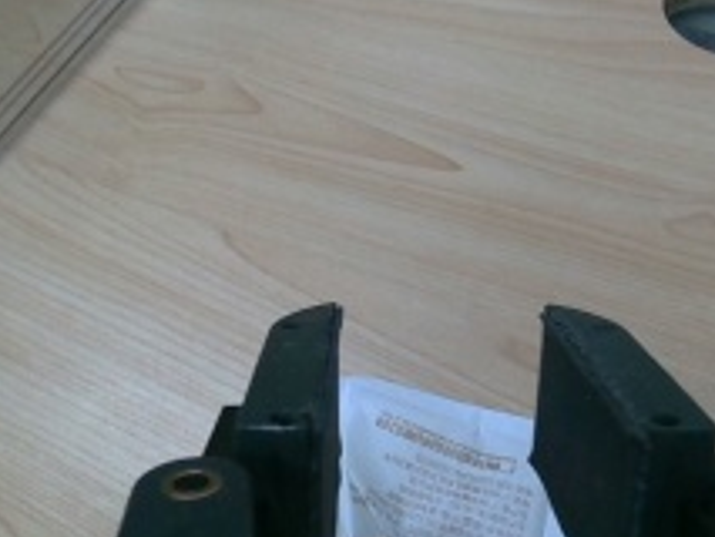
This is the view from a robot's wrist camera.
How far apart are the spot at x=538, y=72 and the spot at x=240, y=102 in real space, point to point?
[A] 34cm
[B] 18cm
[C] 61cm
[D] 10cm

[D]

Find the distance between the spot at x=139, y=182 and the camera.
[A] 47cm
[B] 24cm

[B]

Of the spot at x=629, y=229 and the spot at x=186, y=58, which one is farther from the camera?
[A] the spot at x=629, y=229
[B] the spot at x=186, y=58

[B]

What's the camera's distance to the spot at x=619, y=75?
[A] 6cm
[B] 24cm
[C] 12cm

[B]

